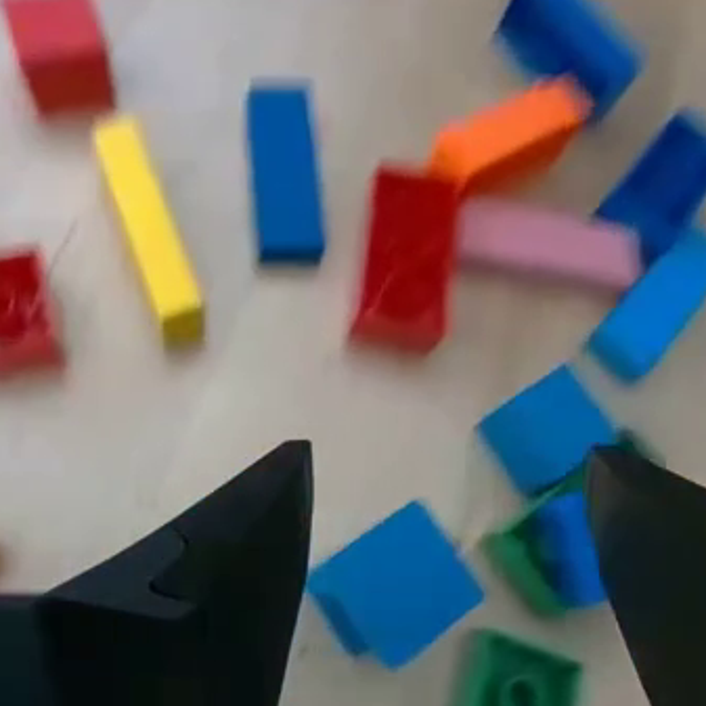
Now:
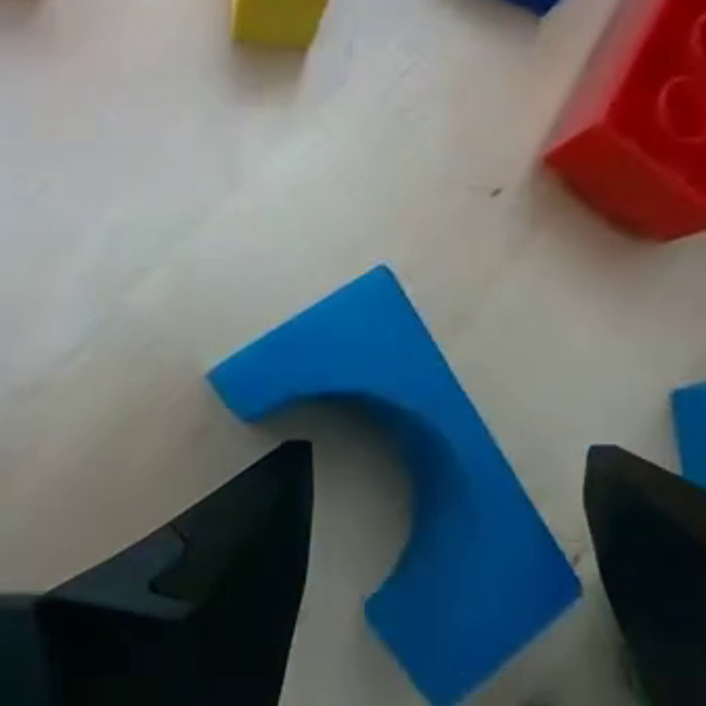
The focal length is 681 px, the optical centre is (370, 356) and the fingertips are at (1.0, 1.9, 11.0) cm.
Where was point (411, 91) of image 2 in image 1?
[266, 329]
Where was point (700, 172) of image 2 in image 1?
[422, 314]
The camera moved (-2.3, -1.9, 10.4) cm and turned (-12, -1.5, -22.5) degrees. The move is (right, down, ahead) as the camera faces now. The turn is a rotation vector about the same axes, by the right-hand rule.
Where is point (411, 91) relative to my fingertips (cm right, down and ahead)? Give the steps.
Match in image 1: (266, 329)
Lens distortion: small
With the camera's turn undone = (266, 329) rotated by (12, 1.5, 22.5) degrees = (328, 151)
Parallax in x = 328 - 411 = -83 px
Pixels from centre = 328 - 370 = -42 px
Depth = (focal length × move right - pixels from centre × move ahead) / parallax = (681 × (-2.3) - (-42) × 10.4) / (-83) = (-1566.3 - (-436.8)) / (-83) = -1129.5 / (-83) = 13.6 cm
Right of the camera = (x - centre x) × depth / focal length = (411 - 370) × 13.6 / 681 = 0.8 cm
Down from the camera = (y - centre y) × depth / focal length = (91 - 356) × 13.6 / 681 = -5.3 cm
Offset = (right, down, depth) - fingertips = (0.8, -5.3, 13.6) - (1.0, 1.9, 11.0) = (-0.2, -7.2, 2.6) cm
If I closed now, would that point be between the fingertips? no
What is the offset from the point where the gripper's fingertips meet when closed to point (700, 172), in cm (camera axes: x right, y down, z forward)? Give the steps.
Match in image 1: (422, 314)
Lens distortion: small
With the camera's turn undone = (422, 314) rotated by (12, 1.5, 22.5) degrees = (482, 198)
Parallax in x = 482 - 700 = -218 px
Pixels from centre = 482 - 370 = 112 px
Depth = (focal length × move right - pixels from centre × move ahead) / parallax = (681 × (-2.3) - 112 × 10.4) / (-218) = (-1566.3 - 1164.8) / (-218) = -2731.1 / (-218) = 12.5 cm
Right of the camera = (x - centre x) × depth / focal length = (700 - 370) × 12.5 / 681 = 6.1 cm
Down from the camera = (y - centre y) × depth / focal length = (172 - 356) × 12.5 / 681 = -3.4 cm
Offset = (right, down, depth) - fingertips = (6.1, -3.4, 12.5) - (1.0, 1.9, 11.0) = (5.1, -5.3, 1.5) cm
If I closed now, would that point be between the fingertips? no
